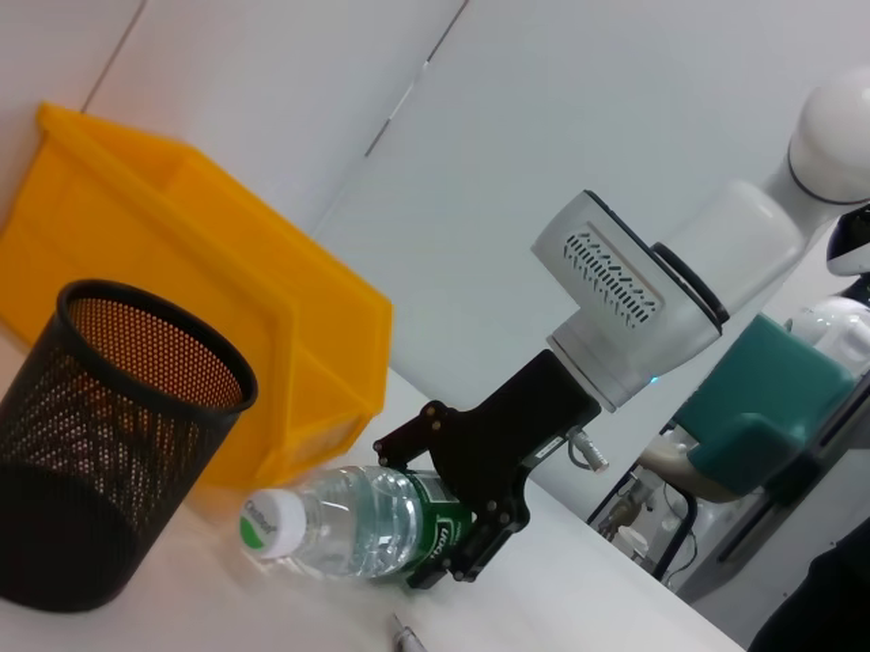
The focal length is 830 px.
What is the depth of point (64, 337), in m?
0.29
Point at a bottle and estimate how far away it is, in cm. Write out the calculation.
Location: (356, 522)
Edges: (351, 578), (360, 467)
Size in the image = √((360 - 351)² + (578 - 467)²) = 111 px
Physical size ≈ 5.7 cm
Depth = focal length × physical size / size in the image = 830 × 5.7 / 111 = 42.6 cm
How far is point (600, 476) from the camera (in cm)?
81.4
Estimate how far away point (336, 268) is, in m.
0.53
